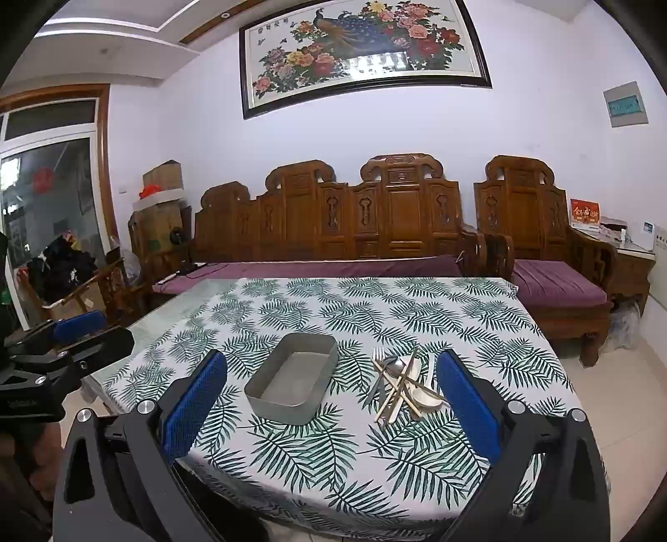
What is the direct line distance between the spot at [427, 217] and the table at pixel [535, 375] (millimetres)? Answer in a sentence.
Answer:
A string stretched from the spot at [427, 217] to the table at pixel [535, 375] would measure 1242 millimetres.
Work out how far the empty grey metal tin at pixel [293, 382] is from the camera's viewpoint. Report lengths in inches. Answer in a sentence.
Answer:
The empty grey metal tin at pixel [293, 382] has a depth from the camera of 19.2 inches.
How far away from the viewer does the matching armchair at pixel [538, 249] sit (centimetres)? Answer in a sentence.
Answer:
The matching armchair at pixel [538, 249] lies at roughly 121.9 centimetres from the camera.
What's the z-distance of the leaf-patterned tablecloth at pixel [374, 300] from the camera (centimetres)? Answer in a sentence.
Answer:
From the lens, the leaf-patterned tablecloth at pixel [374, 300] is about 79.7 centimetres away.
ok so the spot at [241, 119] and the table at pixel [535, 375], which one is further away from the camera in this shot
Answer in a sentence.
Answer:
Measured from the camera, the farther of the spot at [241, 119] and the table at pixel [535, 375] is the spot at [241, 119].
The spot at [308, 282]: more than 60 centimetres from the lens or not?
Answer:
Yes.
